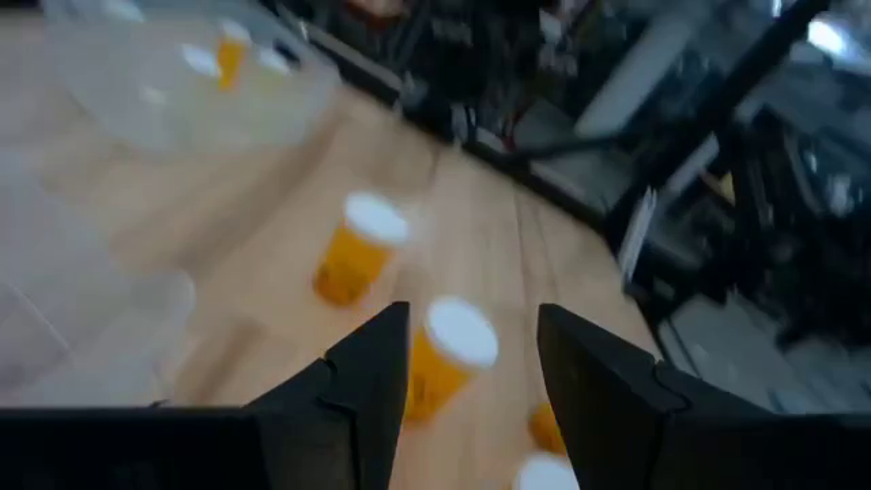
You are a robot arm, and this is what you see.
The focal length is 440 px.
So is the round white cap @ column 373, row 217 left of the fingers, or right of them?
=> left
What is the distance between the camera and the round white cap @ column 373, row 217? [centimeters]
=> 29.3
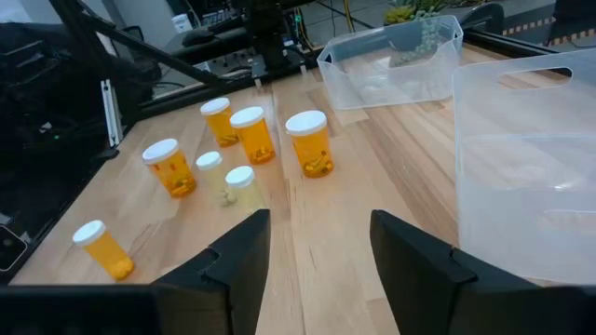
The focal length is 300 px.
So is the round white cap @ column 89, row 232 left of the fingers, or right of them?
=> left
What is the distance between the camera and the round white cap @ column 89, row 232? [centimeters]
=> 27.5
